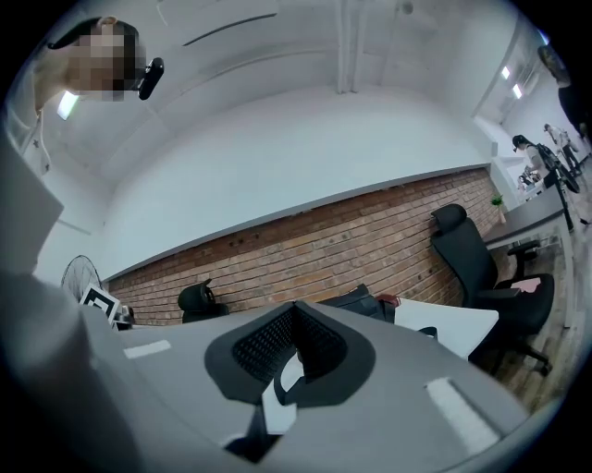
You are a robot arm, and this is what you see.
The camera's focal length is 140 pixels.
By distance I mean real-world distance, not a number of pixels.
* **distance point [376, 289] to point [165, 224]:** 154.0 centimeters.
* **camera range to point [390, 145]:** 82.4 centimeters.
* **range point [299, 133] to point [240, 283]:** 112.9 centimeters.
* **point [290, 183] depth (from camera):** 81.1 centimeters.
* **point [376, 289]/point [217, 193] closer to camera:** Point [376, 289].
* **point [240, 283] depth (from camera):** 81.4 centimeters.
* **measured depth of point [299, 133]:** 90.7 centimeters.
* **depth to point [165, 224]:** 85.4 centimeters.
